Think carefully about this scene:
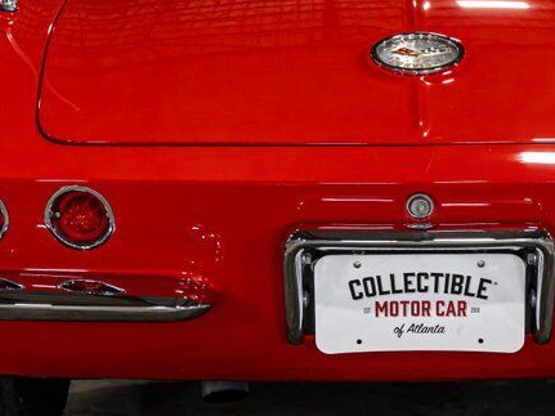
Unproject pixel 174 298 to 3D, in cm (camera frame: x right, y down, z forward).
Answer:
(-14, 12, 224)

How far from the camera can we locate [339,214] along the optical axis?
7.22 ft

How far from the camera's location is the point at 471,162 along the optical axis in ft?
7.18

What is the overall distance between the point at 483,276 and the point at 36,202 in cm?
61

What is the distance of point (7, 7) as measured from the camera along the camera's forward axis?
8.48 feet

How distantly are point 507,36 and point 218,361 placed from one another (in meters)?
0.62

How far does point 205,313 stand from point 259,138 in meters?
0.25

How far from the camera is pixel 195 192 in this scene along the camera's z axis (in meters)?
2.21

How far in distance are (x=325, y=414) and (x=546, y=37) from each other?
88 centimetres

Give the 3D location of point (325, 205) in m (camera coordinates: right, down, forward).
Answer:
(0.06, 0.00, 2.20)

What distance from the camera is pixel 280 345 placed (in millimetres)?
2278

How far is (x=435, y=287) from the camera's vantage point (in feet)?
7.25

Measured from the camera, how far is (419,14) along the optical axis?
2.44 m

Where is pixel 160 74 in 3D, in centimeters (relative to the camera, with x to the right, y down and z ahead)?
(-17, -19, 237)

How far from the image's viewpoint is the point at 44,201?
7.41 feet

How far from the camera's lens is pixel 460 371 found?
227 centimetres

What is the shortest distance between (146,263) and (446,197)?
42 centimetres

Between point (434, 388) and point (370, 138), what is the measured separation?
0.94 meters
